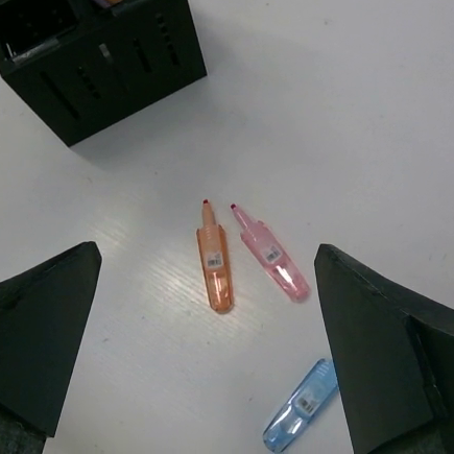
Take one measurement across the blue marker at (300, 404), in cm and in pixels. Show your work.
Actual size ≈ 2.4 cm
Edge pixels: (290, 396), (314, 415)
Apparent size = sqrt((314 - 290)^2 + (415 - 396)^2) = 31 px
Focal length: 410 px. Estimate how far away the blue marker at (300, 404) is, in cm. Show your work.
Distance = focal length * actual size / apparent size = 410 * 2.4 / 31 = 31.7 cm
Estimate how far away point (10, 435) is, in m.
0.09
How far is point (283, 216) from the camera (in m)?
0.41
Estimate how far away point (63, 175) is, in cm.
46.9
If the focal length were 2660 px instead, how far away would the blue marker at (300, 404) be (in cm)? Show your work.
Distance = focal length * actual size / apparent size = 2660 * 2.4 / 31 = 205.9 cm
